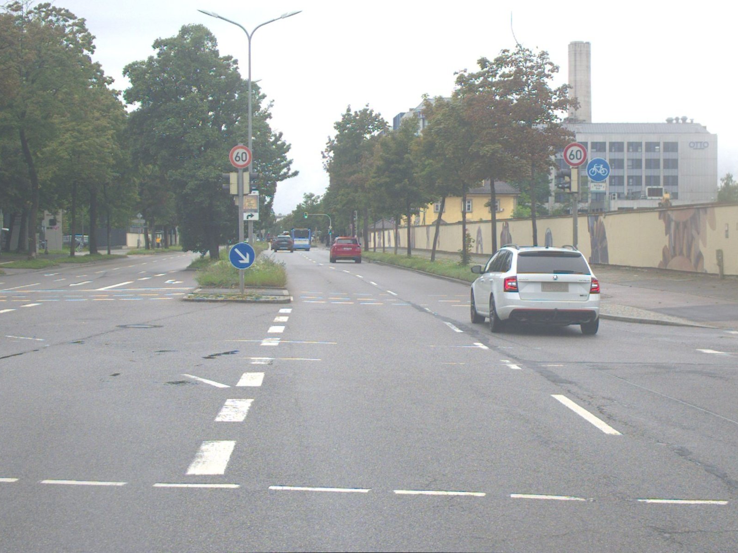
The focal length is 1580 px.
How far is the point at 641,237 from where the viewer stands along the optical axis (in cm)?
5964

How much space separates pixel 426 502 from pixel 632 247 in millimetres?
52854

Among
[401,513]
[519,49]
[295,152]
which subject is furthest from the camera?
[295,152]

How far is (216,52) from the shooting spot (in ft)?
244

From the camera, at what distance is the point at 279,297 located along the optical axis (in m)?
35.7

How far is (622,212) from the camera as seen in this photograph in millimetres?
62547

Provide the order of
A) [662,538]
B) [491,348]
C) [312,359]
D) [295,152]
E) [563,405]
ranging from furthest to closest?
[295,152]
[491,348]
[312,359]
[563,405]
[662,538]

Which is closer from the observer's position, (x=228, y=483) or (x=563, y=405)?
(x=228, y=483)

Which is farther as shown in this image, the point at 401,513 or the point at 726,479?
the point at 726,479

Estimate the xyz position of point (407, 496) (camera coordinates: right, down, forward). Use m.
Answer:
(0.23, 1.29, 9.37)

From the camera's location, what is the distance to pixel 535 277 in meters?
24.6

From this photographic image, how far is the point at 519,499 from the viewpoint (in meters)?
9.36

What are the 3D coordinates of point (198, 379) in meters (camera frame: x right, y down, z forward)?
(-1.78, 1.08, 16.51)

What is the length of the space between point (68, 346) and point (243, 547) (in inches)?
553

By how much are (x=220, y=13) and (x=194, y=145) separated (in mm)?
10392

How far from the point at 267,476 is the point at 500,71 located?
43989 mm

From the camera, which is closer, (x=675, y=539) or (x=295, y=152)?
(x=675, y=539)

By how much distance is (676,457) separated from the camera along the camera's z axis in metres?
11.1

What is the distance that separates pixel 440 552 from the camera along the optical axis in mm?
7746

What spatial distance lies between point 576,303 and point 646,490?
14.9 metres

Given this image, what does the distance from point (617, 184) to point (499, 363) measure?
20974mm

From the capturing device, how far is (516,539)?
813 centimetres

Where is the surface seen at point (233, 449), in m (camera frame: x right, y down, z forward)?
(-0.96, 1.22, 11.21)
